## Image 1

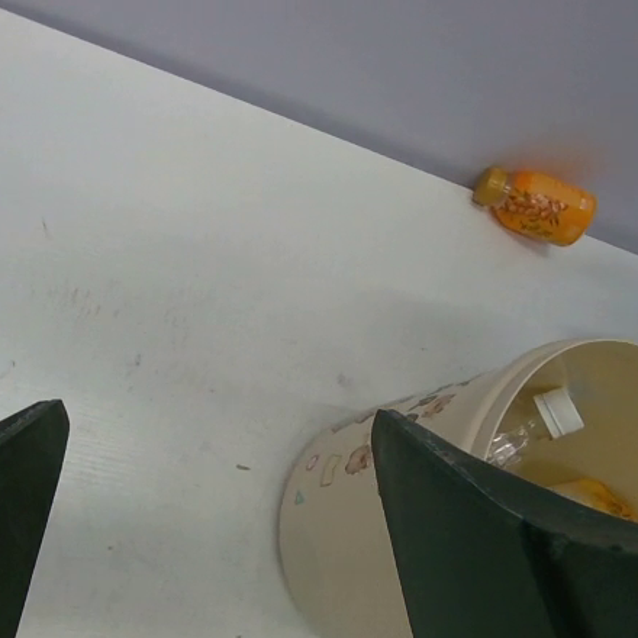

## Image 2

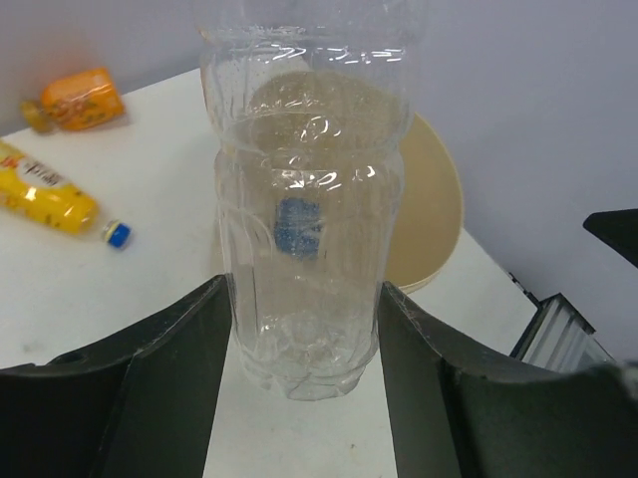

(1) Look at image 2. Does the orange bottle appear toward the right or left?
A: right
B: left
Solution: B
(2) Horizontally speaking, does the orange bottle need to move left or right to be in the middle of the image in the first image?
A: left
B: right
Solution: A
